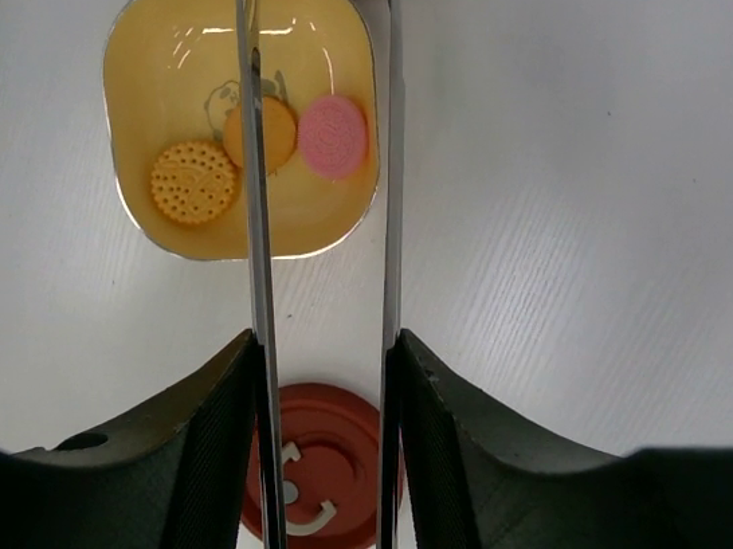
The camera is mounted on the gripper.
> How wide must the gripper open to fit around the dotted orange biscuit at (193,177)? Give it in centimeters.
5 cm
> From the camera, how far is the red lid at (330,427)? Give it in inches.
13 in
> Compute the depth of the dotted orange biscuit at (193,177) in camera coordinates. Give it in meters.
0.29 m
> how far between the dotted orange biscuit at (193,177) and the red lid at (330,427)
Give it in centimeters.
17 cm
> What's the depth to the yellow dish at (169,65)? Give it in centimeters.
29 cm
